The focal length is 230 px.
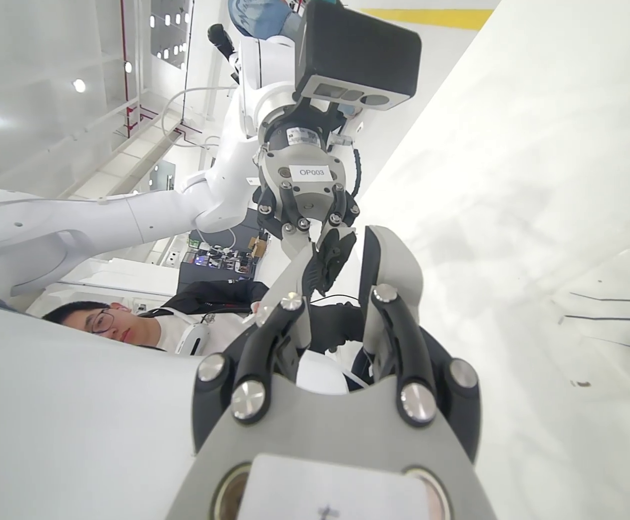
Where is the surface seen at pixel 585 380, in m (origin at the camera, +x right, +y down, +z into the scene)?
(0.229, 0.102, 0.175)

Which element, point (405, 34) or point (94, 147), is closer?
point (405, 34)

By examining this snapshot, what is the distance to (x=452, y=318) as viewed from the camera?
28.9 cm

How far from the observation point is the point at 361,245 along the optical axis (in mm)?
519

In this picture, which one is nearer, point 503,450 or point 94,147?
point 503,450

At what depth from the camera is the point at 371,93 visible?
117 mm

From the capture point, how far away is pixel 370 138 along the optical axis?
1908 millimetres

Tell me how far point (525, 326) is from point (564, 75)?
29.4 cm

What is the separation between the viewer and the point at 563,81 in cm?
21.7

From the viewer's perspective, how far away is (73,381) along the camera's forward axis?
0.265 metres

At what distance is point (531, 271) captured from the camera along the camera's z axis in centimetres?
21.9

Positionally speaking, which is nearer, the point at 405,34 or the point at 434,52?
the point at 405,34

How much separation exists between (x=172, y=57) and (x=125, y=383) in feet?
23.745

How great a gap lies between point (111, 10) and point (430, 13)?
230.97 inches

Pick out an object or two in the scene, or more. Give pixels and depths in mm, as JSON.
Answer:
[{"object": "small white printed label", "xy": [314, 171], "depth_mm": 185}]

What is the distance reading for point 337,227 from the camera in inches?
6.47

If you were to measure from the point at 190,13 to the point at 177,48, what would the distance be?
0.762 meters

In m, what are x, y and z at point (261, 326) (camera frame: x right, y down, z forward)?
(-0.019, 0.024, 0.086)
